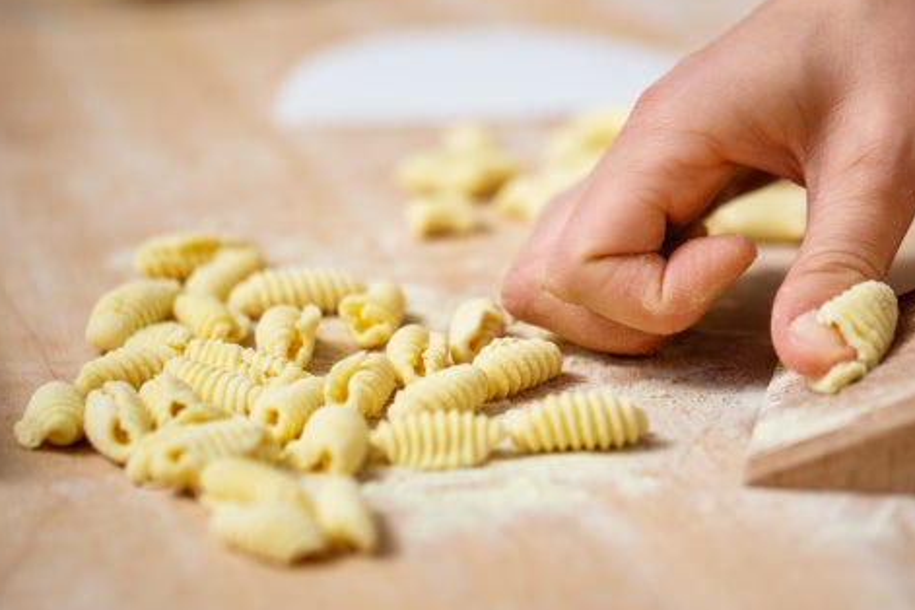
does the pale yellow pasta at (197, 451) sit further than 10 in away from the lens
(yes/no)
Yes.
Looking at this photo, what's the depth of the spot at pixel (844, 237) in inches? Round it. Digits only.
21
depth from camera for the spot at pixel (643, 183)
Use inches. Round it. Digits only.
21
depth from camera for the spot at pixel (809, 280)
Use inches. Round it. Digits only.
20
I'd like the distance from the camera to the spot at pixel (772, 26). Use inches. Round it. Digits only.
21
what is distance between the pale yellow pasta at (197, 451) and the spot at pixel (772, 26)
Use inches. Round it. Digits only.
6
